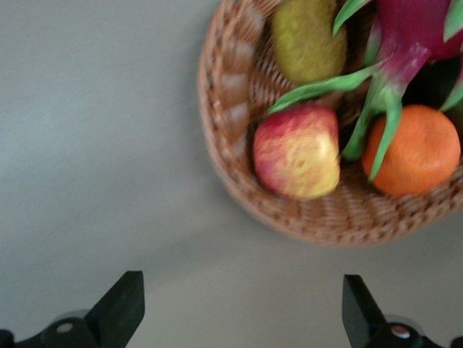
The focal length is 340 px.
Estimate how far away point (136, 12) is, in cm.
27.7
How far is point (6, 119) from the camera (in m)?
0.289
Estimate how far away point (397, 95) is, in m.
0.241
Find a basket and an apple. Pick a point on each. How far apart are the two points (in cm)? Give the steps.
Basket: at (241, 82), depth ≈ 27.0 cm
Apple: at (295, 148), depth ≈ 23.2 cm
Offset in the image plane ≈ 6.7 cm
Depth offset = 27.0 - 23.2 = 3.8 cm
Straight-line distance = √(offset in the image plane² + depth offset²) = √(6.7² + 3.8²) = 7.7 cm
